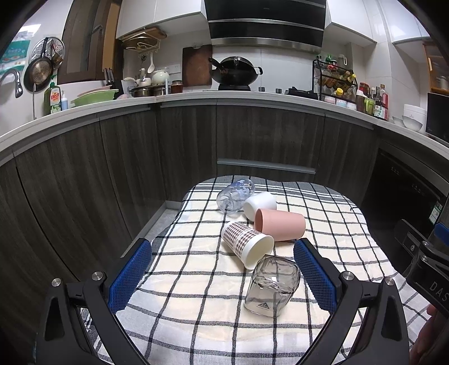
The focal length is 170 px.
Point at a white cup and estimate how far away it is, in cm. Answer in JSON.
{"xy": [262, 200], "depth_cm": 40.9}
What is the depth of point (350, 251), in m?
0.315
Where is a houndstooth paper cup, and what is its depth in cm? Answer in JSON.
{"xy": [248, 243], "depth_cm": 28.3}
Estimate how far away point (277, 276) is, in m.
0.193
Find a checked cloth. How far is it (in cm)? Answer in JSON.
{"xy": [186, 313], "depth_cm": 21.8}
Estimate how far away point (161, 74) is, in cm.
113.7
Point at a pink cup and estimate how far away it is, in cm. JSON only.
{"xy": [284, 226], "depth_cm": 33.7}
